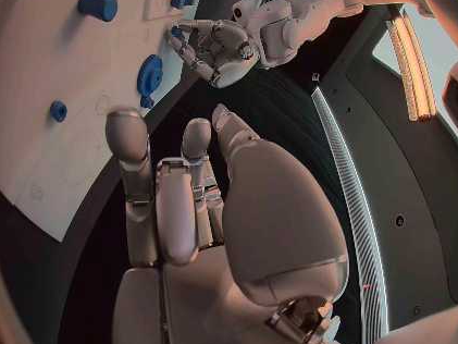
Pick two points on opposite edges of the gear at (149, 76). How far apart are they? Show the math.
True span: about 5.9 cm
Endpoints: (143, 96), (156, 56)
Span in pixels = sqrt((156 - 143)^2 + (96 - 56)^2) = 42 px
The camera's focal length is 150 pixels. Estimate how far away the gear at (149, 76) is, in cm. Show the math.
Distance = focal length * true span / span in pixels = 150 * 5.9 / 42 = 21.1 cm
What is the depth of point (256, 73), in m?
1.782
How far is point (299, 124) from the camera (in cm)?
176.1
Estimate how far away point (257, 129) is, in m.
1.187
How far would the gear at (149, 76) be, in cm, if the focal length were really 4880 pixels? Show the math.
Distance = focal length * true span / span in pixels = 4880 * 5.9 / 42 = 685.5 cm
